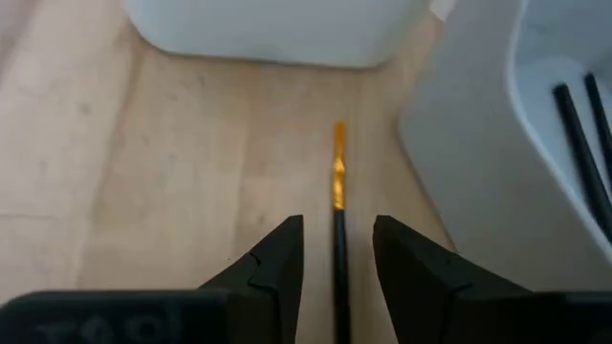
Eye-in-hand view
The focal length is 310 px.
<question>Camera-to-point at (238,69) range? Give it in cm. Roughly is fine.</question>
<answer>13cm.</answer>
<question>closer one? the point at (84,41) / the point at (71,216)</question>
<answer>The point at (71,216).</answer>
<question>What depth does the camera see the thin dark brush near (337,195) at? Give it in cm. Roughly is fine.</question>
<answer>12cm.</answer>
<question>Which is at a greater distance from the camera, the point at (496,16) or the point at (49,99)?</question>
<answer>The point at (49,99).</answer>
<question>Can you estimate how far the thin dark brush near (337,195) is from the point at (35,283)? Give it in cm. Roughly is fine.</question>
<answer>10cm.</answer>
